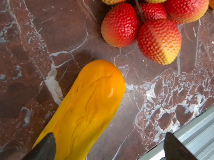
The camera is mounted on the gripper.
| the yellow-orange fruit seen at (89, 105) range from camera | 0.11 m |
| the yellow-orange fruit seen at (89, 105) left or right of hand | Left |
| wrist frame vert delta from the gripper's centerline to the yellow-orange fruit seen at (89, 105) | 0.01 m up |
